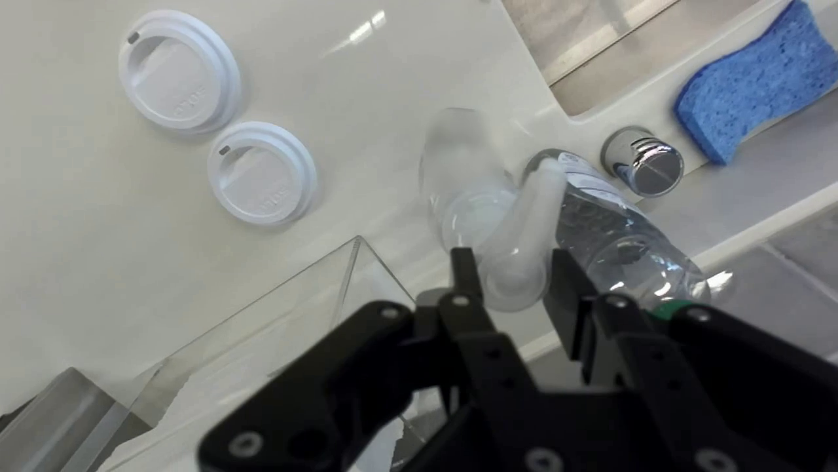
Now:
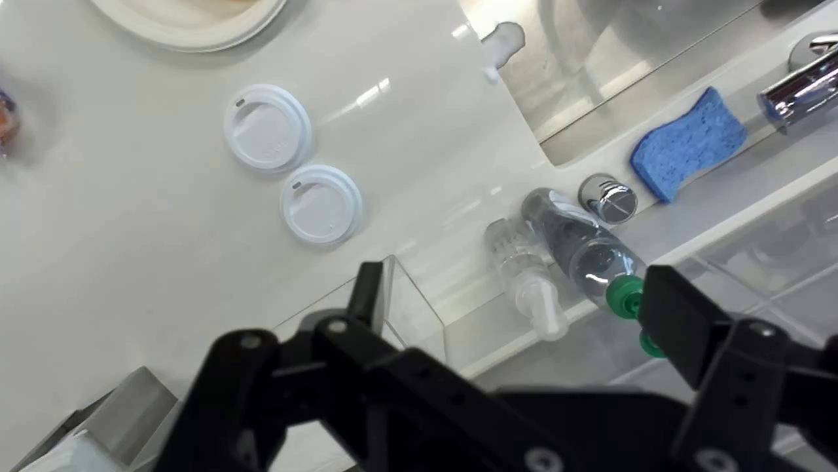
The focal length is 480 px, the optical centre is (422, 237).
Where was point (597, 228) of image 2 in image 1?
[627, 216]
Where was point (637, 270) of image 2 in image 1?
[692, 286]
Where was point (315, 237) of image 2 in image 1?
[256, 217]
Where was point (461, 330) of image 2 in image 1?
hidden
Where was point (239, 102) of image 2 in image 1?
[133, 37]
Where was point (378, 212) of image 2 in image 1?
[336, 182]
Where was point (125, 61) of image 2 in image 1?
out of view
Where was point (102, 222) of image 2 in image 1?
out of view
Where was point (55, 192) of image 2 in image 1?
out of view
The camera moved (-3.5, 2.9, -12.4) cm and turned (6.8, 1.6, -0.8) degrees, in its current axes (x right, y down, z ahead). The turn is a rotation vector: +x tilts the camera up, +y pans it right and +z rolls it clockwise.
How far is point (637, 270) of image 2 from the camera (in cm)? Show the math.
In image 1: (692, 286)
Lens distortion: small
Without the rotation = (692, 286) rotated by (-6.8, -1.6, 0.8) degrees = (679, 347)
Parallax in y = 347 - 270 = 77 px
Pixels from centre = 347 - 237 = 110 px
Depth = (focal length · move down - pixels from centre · move ahead) / parallax = (480 · 2.9 - 110 · (-12.4)) / 77 = (1392 - (-1364)) / 77 = 2756 / 77 = 35.8 cm
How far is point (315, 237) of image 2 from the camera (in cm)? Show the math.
In image 1: (256, 217)
Lens distortion: small
Without the rotation = (256, 217) rotated by (-6.8, -1.6, 0.8) degrees = (240, 272)
Parallax in x = 240 - 315 = -75 px
Pixels from centre = 240 - 422 = -182 px
Depth = (focal length · move right - pixels from centre · move ahead) / parallax = (480 · (-3.5) - (-182) · (-12.4)) / (-75) = (-1680 - 2256.8) / (-75) = -3936.8 / (-75) = 52.5 cm
